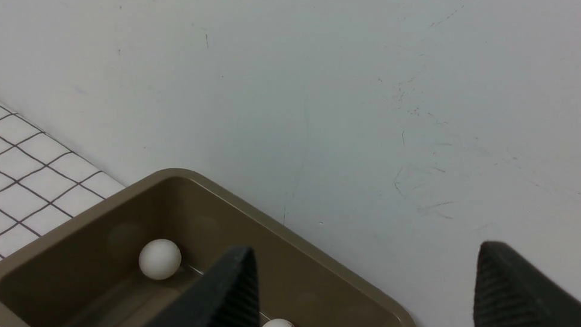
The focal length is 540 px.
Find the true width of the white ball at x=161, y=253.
0.040 m or so.
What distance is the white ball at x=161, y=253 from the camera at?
I'd say 0.547 m.
